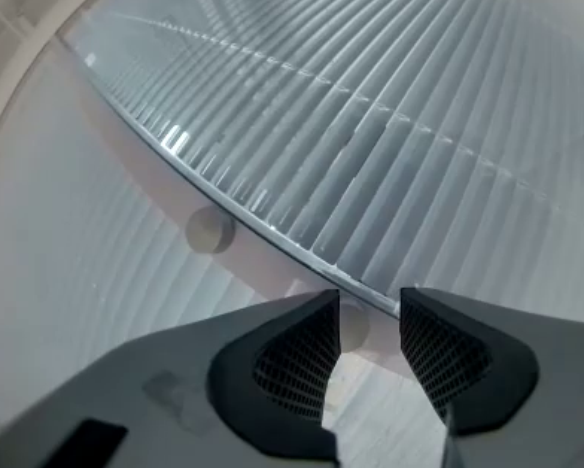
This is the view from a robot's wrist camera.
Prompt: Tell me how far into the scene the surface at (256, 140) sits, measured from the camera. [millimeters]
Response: 214 mm from the camera.

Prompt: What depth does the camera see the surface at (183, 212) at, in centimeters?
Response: It's roughly 18.3 cm from the lens.

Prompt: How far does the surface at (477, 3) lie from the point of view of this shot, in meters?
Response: Around 0.144 m.

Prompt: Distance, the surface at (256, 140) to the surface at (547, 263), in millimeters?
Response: Approximately 303 mm.

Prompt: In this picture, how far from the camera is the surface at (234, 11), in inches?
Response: Its depth is about 10.0 in.

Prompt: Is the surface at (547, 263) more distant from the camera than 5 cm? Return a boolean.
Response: True

